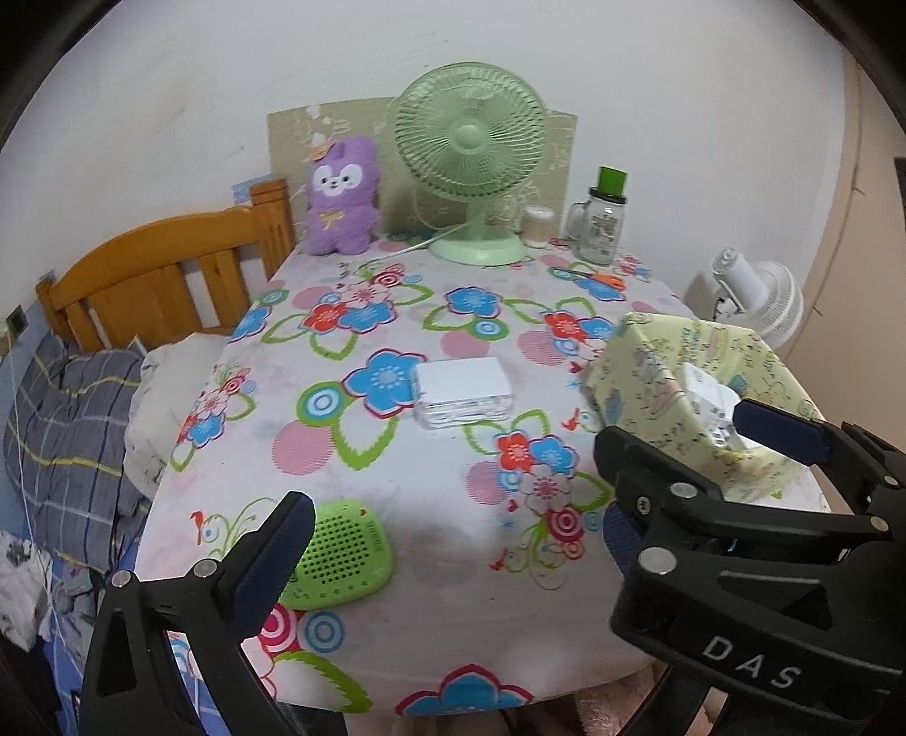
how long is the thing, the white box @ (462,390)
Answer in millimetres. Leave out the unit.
81
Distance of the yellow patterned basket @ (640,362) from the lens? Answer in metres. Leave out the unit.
0.236
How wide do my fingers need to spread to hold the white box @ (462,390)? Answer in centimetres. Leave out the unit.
5.8
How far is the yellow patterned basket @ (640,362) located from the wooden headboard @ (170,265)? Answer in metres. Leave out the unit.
0.893
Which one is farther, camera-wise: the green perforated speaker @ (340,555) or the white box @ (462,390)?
white box
